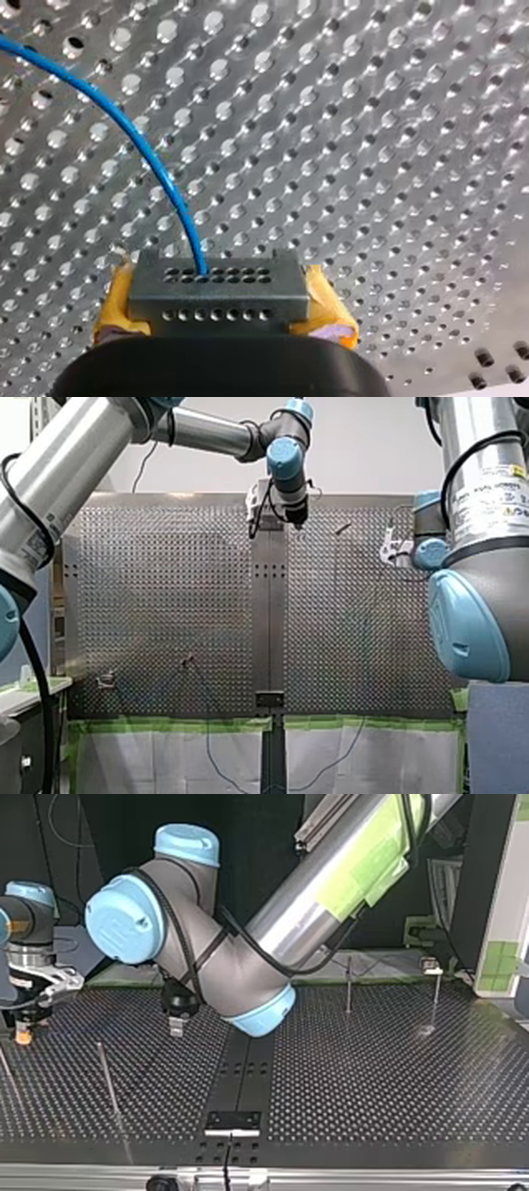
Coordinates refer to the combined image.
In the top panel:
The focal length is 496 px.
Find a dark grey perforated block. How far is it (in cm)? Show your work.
Position in the image: (217, 286)
Edge pixels: (128, 291), (306, 291)
Size in pixels = 306 - 128 = 178 px
Real size ~ 4.1 cm
Depth = focal length * real size / size in pixels = 496 * 4.1 / 178 = 11.4 cm
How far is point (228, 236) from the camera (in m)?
0.282
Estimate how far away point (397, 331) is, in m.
0.348
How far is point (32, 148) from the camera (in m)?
0.238
